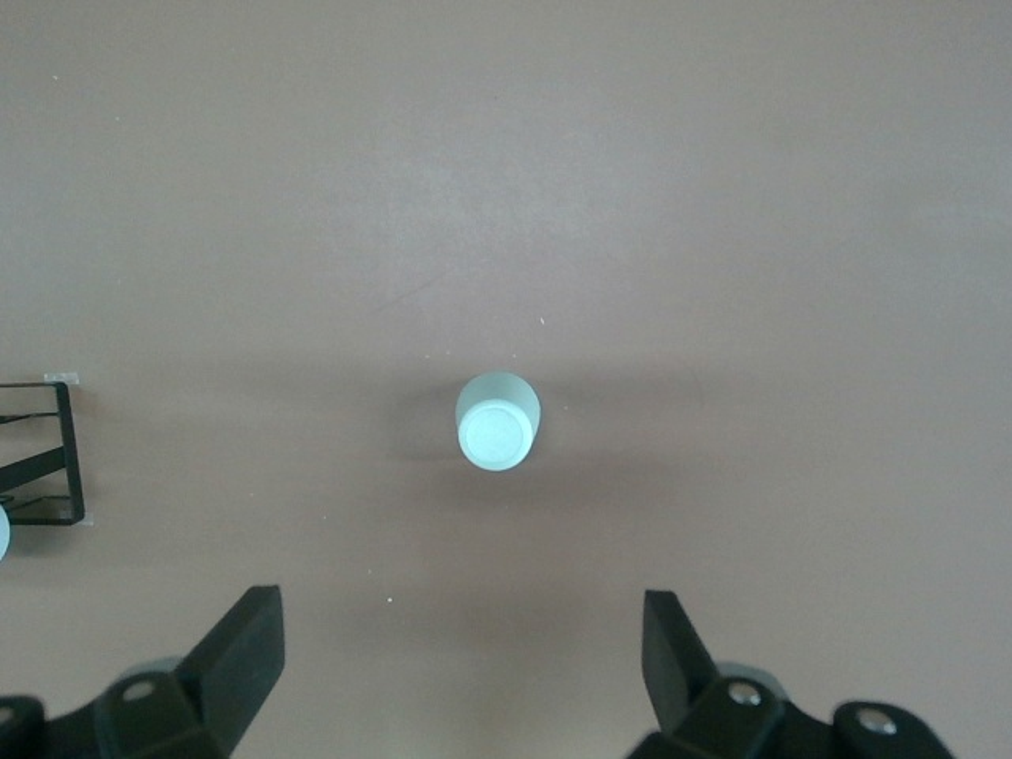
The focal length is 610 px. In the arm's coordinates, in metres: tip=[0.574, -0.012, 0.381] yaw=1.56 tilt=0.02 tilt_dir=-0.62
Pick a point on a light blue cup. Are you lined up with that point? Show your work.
Light blue cup: pixel (497, 404)
Going straight down, the gripper lands at: (496, 408)
Gap right in the picture ≈ 0.001 m
Gap up in the picture ≈ 0.003 m
Picture right, in the arm's axes = (cos(yaw), sin(yaw)) = (cos(1.56), sin(1.56)) = (0.011, 1.000)
Picture up, in the arm's axes = (-sin(yaw), cos(yaw)) = (-1.000, 0.011)
Move = gap right × picture right + gap up × picture up = 0.001 × (0.011, 1.000) + 0.003 × (-1.000, 0.011) = (-0.003, 0.001) m
Target = tip + move = (0.574, -0.012) + (-0.003, 0.001) = (0.571, -0.011) m
Length of the move = √((-0.003)² + 0.001²) = 0.003 m
Lined up (within 0.02 m)? 0.003 < 0.02, so yes
